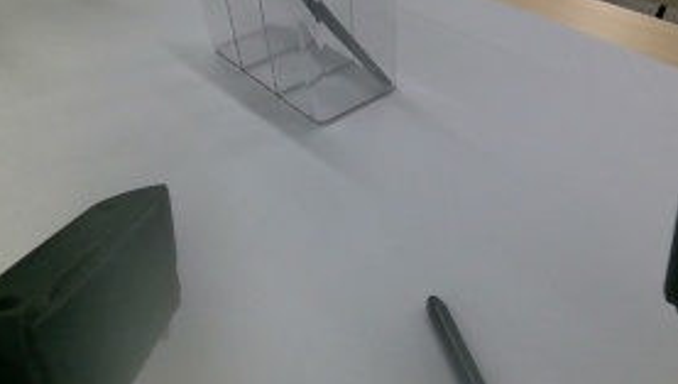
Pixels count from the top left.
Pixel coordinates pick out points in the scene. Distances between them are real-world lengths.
Q1. Estimate the distance that separates pixel x=201, y=316 and pixel x=593, y=355.
A1. Approximately 140mm.

Q2. Tell me the distance between the camera and pixel x=201, y=316.
A2. Approximately 204mm.

Q3. Estimate depth: pixel x=637, y=118.
A3. Approximately 270mm.

Q4. Which of these two is further from the camera: pixel x=662, y=304, pixel x=476, y=211?
A4. Pixel x=476, y=211.

Q5. Determine the distance from pixel x=145, y=309 to pixel x=637, y=118.
A5. Approximately 274mm.

Q6. need distance pixel x=476, y=211 to pixel x=662, y=304
A6. Approximately 79mm.

Q7. I need to know if pixel x=390, y=350 is closer than 83mm to the camera.
A7. No.

Q8. How far does pixel x=593, y=355 lie from the point of view of this shot?
A8. Approximately 176mm.

